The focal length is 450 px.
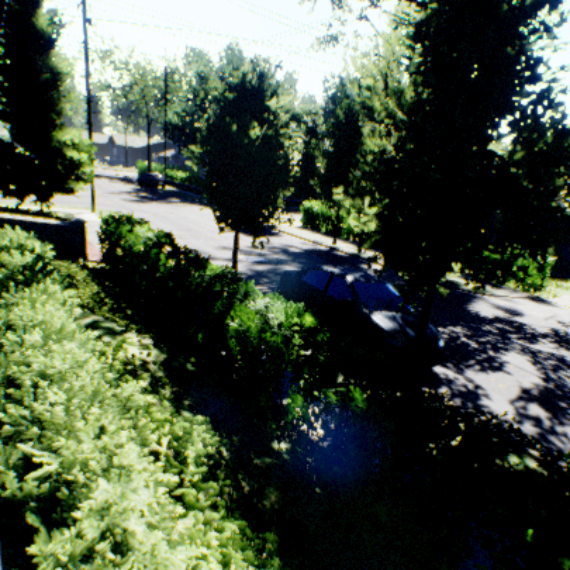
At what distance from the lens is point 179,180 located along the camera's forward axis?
194 ft

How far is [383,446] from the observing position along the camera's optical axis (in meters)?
4.26

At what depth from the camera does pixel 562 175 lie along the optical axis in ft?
21.8

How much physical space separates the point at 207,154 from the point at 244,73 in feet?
7.70

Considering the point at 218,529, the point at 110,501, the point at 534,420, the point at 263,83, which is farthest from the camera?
the point at 263,83

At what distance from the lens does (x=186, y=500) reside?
13.1ft

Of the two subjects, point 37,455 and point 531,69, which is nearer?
point 37,455

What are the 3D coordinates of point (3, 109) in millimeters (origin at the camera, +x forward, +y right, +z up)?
(23232, -13178, 8041)

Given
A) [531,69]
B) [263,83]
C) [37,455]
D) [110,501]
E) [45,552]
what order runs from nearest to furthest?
[45,552] → [110,501] → [37,455] → [531,69] → [263,83]

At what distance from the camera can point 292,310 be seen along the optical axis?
711 centimetres

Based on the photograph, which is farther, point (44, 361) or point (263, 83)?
point (263, 83)

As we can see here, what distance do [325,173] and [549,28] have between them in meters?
18.9

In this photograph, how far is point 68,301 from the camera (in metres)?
6.52

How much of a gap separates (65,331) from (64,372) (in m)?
0.52

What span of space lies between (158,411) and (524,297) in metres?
17.6

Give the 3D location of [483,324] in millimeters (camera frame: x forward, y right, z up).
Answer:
(14007, 6314, -1288)

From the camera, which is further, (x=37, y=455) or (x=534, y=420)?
(x=534, y=420)

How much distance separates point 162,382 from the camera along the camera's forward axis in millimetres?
6476

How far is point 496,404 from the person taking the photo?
335 inches

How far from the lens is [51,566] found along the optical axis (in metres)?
2.21

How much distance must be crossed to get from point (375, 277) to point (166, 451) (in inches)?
301

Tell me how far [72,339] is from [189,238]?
759 inches

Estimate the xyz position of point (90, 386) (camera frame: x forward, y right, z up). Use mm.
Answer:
(3706, -1598, -850)
